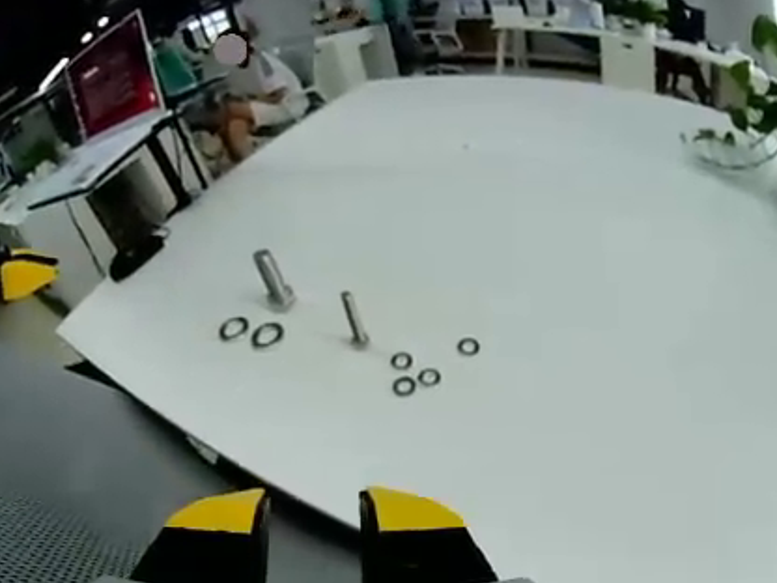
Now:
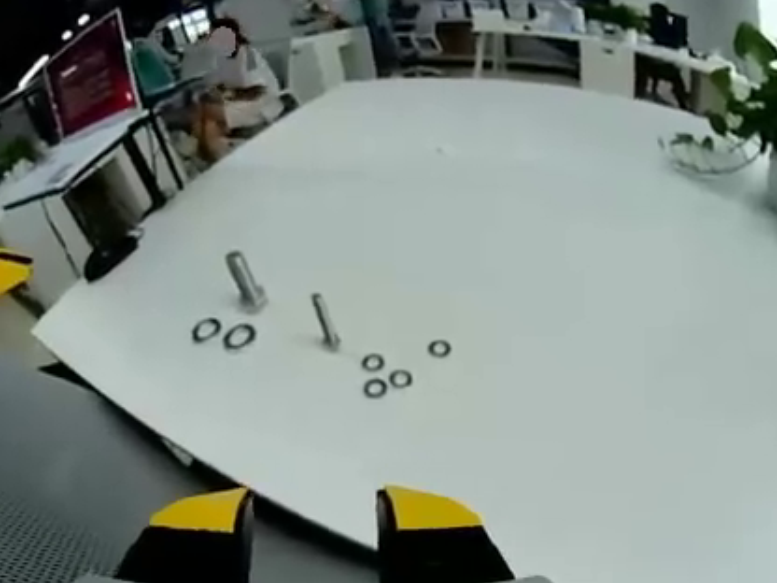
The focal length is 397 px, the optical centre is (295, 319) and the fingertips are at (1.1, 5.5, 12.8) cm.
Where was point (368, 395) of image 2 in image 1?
[396, 393]
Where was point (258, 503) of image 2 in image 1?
[281, 503]
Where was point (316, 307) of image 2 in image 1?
[345, 305]
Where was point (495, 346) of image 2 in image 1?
[521, 343]
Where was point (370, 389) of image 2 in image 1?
[399, 387]
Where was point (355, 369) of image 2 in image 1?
[384, 367]
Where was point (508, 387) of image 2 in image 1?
[535, 385]
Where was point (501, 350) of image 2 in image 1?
[528, 347]
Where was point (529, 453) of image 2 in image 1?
[554, 451]
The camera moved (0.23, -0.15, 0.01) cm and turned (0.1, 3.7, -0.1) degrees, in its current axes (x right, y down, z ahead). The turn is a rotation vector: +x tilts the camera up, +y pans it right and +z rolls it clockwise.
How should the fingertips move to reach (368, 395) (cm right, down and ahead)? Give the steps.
Match in image 1: (396, 393)
Lens distortion: small
Without the rotation = (396, 393) rotated by (-0.1, -3.7, 0.1) degrees = (369, 393)
Shift in y = 393 − 395 = -2 px, too small to triangulate
Estimated depth ≈ 31.6 cm
Right of the camera ≈ 5.9 cm
Down from the camera ≈ 6.2 cm
Offset = (right, down, depth) − fingertips = (5.9, 6.2, 31.6) − (1.1, 5.5, 12.8) = (4.8, 0.7, 18.8) cm
Between the fingers? no
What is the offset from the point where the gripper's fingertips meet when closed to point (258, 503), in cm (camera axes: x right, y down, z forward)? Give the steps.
Match in image 1: (281, 503)
Lens distortion: small
Without the rotation = (281, 503) rotated by (-0.1, -3.7, 0.1) degrees = (255, 505)
Shift in x = 255 − 258 = -3 px, too small to triangulate
Estimated depth ≈ 28.3 cm
Right of the camera ≈ -2.9 cm
Down from the camera ≈ 14.3 cm
Offset = (right, down, depth) − fingertips = (-2.9, 14.3, 28.3) − (1.1, 5.5, 12.8) = (-4.0, 8.8, 15.5) cm
Between the fingers? no
